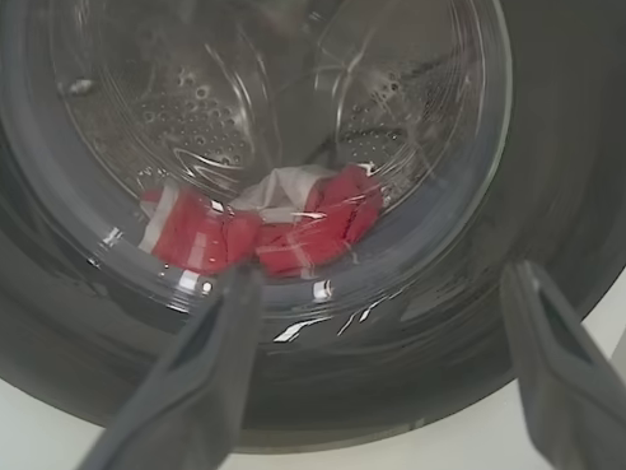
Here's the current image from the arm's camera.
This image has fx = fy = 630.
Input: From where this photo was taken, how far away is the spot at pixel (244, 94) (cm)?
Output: Around 43.2cm
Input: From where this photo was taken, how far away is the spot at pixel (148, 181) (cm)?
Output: Around 46.4cm
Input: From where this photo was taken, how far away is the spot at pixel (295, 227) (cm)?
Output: Around 47.7cm
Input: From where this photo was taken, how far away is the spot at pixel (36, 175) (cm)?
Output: Around 39.3cm
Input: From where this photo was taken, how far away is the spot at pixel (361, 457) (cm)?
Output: Around 50.9cm
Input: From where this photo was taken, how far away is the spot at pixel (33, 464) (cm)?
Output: Around 50.6cm
